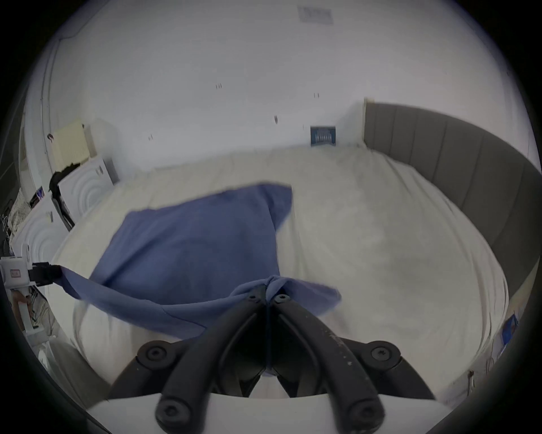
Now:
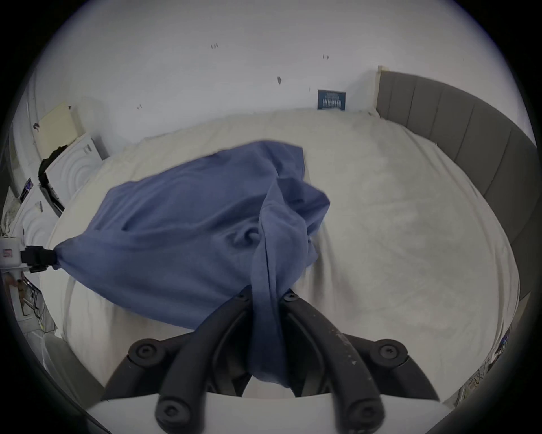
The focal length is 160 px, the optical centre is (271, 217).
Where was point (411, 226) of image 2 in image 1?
[376, 245]
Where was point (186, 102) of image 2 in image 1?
[193, 138]
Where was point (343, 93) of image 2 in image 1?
[333, 128]
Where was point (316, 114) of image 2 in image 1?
[308, 152]
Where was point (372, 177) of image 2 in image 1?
[347, 209]
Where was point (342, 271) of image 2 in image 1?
[315, 279]
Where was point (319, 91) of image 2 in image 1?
[312, 128]
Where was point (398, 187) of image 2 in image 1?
[369, 214]
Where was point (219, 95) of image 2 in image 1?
[223, 133]
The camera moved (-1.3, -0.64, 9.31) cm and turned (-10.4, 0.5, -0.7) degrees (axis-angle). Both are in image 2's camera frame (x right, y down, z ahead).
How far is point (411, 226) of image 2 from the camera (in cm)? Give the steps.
In image 1: (376, 245)
Lens distortion: too large to triangulate
Estimated depth ≈ 19.2 cm
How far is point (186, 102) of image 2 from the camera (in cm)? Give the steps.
In image 1: (193, 138)
Lens distortion: too large to triangulate
Estimated depth ≈ 74.8 cm
